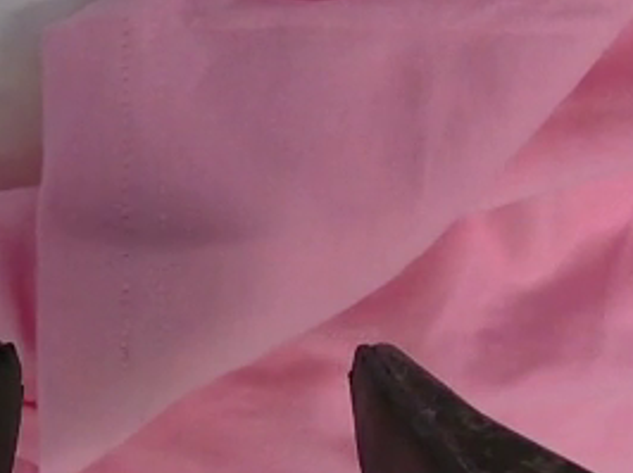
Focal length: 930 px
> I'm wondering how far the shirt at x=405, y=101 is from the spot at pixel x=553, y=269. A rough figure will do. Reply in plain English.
Straight-line distance, the spot at pixel x=553, y=269 to the shirt at x=405, y=101: 0.08 m.
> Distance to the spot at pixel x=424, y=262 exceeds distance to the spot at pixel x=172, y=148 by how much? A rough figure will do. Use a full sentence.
The depth offset of the spot at pixel x=424, y=262 relative to the spot at pixel x=172, y=148 is 0.05 m.
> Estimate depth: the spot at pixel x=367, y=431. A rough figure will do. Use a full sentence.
From where the picture was taken, the spot at pixel x=367, y=431 is about 0.14 m away.
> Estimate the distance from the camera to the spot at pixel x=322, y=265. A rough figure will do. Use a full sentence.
The camera's distance to the spot at pixel x=322, y=265 comes out to 0.18 m.
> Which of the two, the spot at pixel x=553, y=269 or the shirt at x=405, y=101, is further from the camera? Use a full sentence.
Of the spot at pixel x=553, y=269 and the shirt at x=405, y=101, the camera is farther from the spot at pixel x=553, y=269.
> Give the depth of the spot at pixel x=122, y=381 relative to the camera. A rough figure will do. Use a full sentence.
From the viewpoint of this photo, the spot at pixel x=122, y=381 is 0.18 m away.
